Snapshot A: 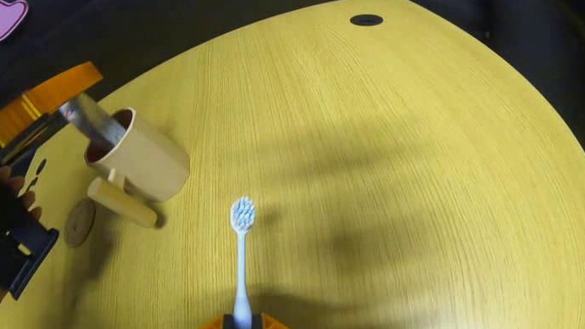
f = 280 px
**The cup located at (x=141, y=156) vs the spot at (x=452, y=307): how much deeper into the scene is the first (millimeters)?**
87

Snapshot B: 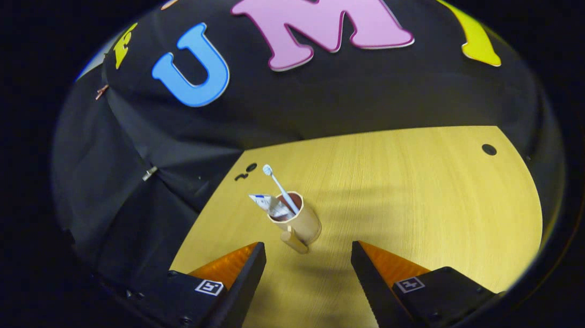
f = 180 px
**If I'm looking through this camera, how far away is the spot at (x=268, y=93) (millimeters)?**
451

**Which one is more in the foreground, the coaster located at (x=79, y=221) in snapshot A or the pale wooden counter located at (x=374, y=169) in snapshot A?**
pale wooden counter

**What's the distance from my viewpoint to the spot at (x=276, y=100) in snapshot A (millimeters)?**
314

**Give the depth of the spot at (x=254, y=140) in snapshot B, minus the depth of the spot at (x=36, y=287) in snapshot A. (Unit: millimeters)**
425

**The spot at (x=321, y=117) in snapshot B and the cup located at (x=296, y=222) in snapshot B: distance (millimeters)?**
368

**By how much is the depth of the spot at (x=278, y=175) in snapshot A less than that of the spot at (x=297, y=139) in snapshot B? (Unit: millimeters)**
387

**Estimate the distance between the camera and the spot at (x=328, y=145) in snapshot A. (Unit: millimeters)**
256

